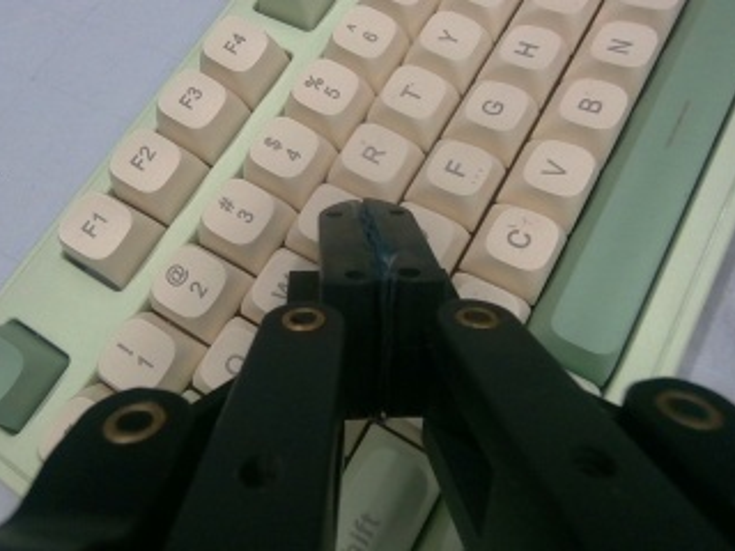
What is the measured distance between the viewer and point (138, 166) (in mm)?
113

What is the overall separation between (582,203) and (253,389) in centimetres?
8.4

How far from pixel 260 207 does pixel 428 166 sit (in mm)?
39

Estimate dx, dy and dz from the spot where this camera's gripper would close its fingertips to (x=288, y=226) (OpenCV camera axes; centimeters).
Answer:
(-1.6, -0.7, 0.6)

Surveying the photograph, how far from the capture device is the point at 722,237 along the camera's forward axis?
113 millimetres

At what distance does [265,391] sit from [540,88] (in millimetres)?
100

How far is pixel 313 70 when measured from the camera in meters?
0.121

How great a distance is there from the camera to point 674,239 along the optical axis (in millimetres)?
114

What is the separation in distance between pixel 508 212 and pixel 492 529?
0.066 meters

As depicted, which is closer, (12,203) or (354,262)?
(354,262)

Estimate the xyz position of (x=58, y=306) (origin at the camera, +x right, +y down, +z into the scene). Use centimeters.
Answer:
(-7.3, 0.7, 11.3)

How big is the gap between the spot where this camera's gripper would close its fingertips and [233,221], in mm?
29

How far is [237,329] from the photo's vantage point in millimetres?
103

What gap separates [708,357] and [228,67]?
13.5cm

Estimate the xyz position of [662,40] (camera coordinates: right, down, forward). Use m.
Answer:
(0.071, -0.057, 0.125)

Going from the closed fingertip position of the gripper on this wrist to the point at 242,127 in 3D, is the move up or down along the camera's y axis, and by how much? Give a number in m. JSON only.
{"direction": "up", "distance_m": 0.033}

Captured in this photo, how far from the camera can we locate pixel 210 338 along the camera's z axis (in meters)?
0.106

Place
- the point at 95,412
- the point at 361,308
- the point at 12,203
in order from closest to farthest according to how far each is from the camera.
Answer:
1. the point at 95,412
2. the point at 361,308
3. the point at 12,203

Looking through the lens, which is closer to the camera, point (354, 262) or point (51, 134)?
point (354, 262)

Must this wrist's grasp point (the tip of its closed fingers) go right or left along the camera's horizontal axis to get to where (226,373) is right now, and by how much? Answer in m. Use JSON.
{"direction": "left", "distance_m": 0.027}

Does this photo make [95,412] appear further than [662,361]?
No

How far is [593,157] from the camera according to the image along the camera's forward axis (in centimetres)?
11.4

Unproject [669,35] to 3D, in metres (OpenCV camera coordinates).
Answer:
(0.076, -0.061, 0.130)

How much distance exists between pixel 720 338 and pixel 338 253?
0.321 ft

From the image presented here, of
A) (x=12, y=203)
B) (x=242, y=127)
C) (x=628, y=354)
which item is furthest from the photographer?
(x=12, y=203)

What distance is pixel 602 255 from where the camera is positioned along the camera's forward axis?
0.105 meters

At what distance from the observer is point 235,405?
5.9 centimetres
